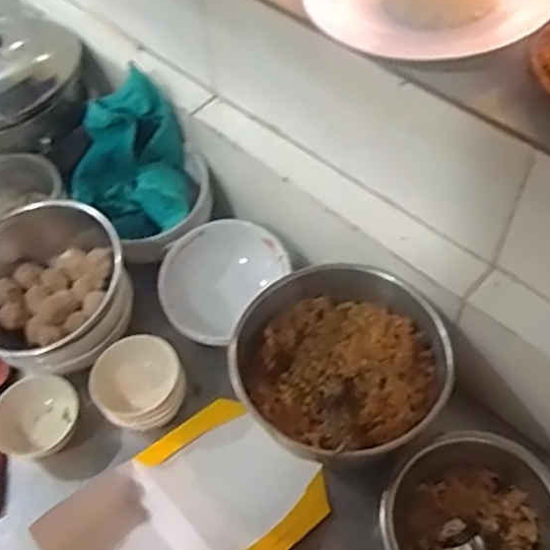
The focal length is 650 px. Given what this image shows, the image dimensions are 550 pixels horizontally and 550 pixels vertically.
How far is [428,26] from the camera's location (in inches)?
22.48

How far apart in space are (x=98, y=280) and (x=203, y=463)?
25.1 cm

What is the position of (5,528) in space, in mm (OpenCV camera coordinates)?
(-291, 275, 707)

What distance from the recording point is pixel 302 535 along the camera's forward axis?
2.141ft

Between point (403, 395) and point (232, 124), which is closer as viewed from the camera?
point (403, 395)

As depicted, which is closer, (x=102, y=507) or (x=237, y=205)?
(x=102, y=507)

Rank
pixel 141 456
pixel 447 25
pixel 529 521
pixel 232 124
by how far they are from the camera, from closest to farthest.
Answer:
pixel 447 25 < pixel 529 521 < pixel 141 456 < pixel 232 124

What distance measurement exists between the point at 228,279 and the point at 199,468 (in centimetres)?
24.5

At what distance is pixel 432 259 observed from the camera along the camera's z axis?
2.218 ft

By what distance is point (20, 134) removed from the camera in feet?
2.919

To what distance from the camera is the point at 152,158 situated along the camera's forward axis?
87.0cm

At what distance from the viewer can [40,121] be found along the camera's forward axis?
0.883 meters

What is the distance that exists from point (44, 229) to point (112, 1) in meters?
0.492

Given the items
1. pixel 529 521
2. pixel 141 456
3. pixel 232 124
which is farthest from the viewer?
pixel 232 124

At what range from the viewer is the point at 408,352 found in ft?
2.294

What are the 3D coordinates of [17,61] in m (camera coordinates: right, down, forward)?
(-0.349, -0.289, 0.898)

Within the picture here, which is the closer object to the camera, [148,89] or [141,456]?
[141,456]

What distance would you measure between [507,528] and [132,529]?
384 mm

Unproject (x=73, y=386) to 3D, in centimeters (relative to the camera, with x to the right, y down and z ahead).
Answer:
(-23.9, 13.3, 77.6)

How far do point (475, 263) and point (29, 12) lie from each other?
759mm

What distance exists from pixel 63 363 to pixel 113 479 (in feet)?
0.480

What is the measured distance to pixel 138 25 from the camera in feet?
3.843

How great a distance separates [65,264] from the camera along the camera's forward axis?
0.811m
